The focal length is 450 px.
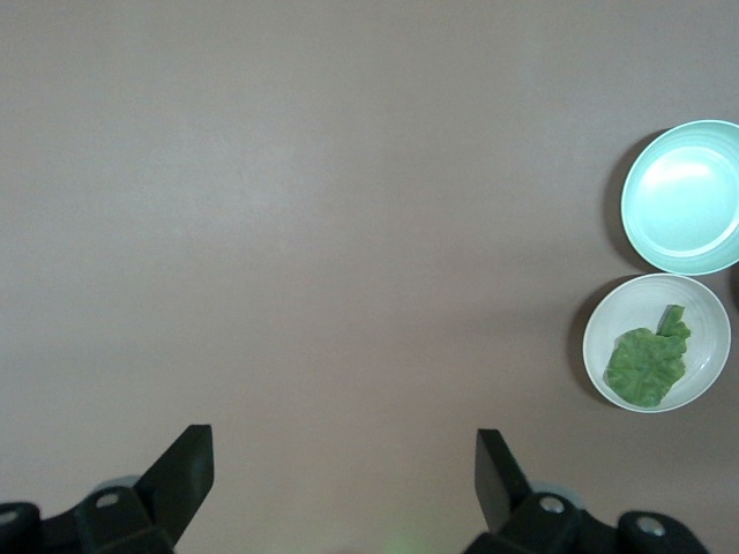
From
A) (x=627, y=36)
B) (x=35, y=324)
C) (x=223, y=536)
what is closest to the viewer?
(x=627, y=36)

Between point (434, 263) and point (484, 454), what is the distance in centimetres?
49.5

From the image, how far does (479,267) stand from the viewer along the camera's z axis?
0.622 metres

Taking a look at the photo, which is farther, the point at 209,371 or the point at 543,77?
the point at 209,371

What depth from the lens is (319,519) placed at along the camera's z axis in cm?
69.1

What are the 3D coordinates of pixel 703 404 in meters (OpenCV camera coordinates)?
(0.480, 0.178, 0.644)

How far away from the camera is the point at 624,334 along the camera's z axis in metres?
0.624

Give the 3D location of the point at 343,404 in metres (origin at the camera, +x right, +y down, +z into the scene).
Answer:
(-0.044, 0.181, 0.659)

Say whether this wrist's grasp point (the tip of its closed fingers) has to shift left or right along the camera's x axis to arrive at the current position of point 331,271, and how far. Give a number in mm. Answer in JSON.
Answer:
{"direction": "left", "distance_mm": 47}

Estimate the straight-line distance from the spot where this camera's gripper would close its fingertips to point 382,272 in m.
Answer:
0.468

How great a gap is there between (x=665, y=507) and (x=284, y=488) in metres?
0.579

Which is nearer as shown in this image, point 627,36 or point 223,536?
point 627,36

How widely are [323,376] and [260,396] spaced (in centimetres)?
10.0

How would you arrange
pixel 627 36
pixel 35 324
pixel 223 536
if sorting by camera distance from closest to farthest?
pixel 627 36, pixel 35 324, pixel 223 536

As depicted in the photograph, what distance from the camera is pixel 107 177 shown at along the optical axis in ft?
2.023

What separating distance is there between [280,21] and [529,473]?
727 millimetres

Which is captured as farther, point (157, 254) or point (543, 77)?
point (157, 254)

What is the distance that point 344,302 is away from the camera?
0.635m

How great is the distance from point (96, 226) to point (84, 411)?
0.282 meters

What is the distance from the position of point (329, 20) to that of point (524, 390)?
57.4cm

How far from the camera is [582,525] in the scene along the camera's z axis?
101 millimetres

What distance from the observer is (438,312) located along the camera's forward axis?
0.633 metres

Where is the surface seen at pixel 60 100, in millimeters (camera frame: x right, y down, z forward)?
(-424, -246, 602)

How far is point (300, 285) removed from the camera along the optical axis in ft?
2.076

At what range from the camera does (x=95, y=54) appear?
59.1 cm

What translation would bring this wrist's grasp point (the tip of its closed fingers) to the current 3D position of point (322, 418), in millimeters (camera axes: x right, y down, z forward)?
(-64, 140, 499)

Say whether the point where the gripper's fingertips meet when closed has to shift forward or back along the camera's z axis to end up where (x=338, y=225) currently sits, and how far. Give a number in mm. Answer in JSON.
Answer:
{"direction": "forward", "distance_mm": 453}
